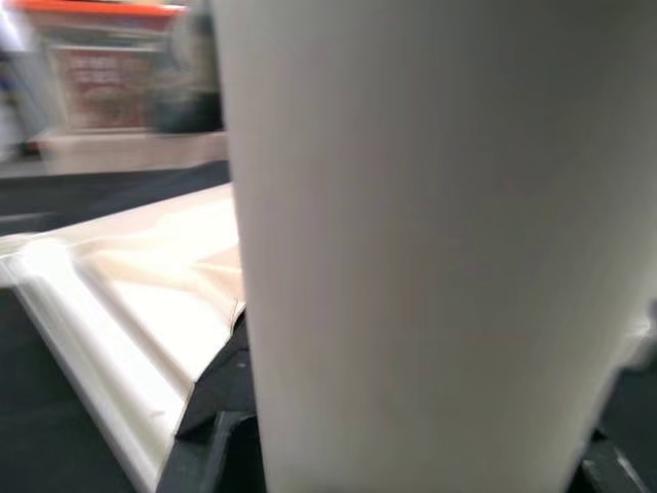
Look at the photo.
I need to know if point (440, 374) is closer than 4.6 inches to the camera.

yes

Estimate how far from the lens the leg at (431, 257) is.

1.8 inches

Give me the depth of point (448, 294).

1.9 inches

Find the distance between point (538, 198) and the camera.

1.7 inches

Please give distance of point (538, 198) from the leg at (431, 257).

0.5 inches

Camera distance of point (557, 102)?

1.6 inches

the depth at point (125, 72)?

36.9 inches

